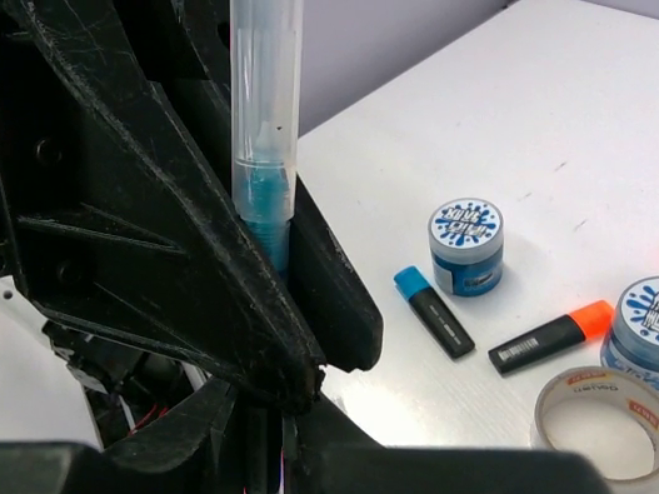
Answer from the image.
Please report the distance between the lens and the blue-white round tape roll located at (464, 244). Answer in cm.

42.1 centimetres.

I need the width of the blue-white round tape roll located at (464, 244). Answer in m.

0.062 metres.

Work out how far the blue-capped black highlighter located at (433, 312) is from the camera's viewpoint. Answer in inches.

17.9 inches.

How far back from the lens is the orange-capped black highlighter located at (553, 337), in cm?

40.4 centimetres.

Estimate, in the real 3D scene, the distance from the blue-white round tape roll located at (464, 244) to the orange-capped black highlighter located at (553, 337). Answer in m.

0.105 metres.

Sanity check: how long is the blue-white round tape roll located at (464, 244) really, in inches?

3.6 inches.

